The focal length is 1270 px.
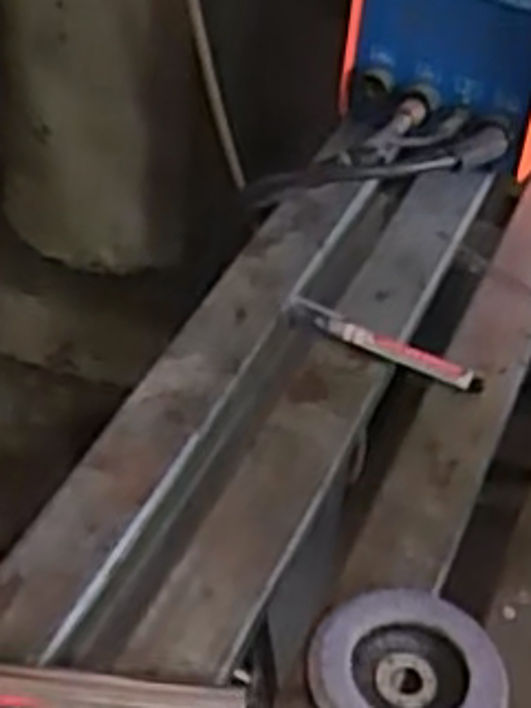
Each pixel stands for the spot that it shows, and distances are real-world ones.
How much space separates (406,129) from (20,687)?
468 millimetres

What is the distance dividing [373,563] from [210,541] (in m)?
0.082

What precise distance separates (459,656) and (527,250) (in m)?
0.320

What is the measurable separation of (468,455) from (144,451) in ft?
0.583

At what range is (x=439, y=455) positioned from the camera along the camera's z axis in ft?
2.325

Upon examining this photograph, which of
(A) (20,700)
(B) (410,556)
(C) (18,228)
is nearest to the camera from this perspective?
(A) (20,700)

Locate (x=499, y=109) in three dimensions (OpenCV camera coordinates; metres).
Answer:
(0.160, -0.168, 0.856)

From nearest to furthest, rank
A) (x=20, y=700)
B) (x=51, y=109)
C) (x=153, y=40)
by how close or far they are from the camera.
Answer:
(x=20, y=700)
(x=153, y=40)
(x=51, y=109)

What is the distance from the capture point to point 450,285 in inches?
36.00

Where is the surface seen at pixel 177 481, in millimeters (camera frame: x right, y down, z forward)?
(-46, 67, 685)

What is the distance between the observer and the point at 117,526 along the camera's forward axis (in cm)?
64.8

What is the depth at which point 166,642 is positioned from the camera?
0.601 meters

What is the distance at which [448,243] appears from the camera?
0.846 metres

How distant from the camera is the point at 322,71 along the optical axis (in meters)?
1.269

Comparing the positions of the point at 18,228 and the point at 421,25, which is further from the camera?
the point at 18,228

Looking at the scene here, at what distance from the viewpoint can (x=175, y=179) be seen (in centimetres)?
160.2

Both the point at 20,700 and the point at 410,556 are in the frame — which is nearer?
the point at 20,700

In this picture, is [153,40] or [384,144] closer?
[384,144]

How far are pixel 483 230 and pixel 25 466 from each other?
936 millimetres

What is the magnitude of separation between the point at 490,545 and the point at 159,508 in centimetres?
19.1

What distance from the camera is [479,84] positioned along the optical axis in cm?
86.0

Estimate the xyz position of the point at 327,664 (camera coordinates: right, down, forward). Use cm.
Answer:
(2.8, 14.0, 58.9)

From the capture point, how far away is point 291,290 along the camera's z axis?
0.788 metres
